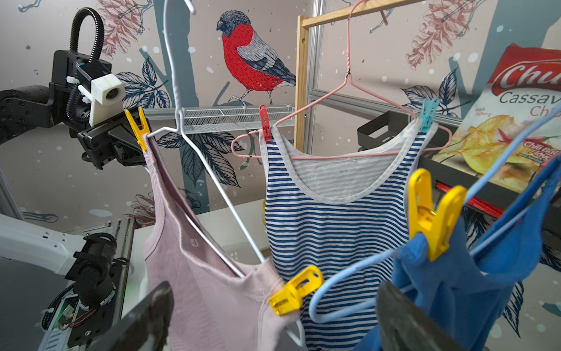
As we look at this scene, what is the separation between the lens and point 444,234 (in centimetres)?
12.4

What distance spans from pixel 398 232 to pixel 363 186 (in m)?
0.113

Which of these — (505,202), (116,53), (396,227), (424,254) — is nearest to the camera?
(424,254)

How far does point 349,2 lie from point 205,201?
858 mm

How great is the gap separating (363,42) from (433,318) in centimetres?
73.0

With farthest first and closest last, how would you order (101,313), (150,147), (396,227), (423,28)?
1. (423,28)
2. (101,313)
3. (396,227)
4. (150,147)

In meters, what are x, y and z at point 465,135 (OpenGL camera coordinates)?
(0.347, 0.071, -0.421)

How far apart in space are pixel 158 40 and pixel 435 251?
810 mm

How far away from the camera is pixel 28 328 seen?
46.7 cm

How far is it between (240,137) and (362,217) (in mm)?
515

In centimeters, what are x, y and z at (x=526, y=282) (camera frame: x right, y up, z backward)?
(50.1, -20.2, -46.9)

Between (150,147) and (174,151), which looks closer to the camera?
(150,147)

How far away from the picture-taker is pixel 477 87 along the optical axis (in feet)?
1.554

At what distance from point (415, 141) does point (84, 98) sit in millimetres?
549

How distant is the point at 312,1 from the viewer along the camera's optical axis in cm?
79.5

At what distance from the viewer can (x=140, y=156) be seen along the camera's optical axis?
35.0cm

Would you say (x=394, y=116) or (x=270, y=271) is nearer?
(x=270, y=271)

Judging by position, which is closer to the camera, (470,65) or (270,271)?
(270,271)

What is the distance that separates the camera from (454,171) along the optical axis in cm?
37.4

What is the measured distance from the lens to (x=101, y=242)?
1.646 ft

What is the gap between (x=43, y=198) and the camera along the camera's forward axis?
661 mm

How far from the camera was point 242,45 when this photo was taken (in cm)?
75.0

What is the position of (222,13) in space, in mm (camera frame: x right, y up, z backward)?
(-191, 494, -688)
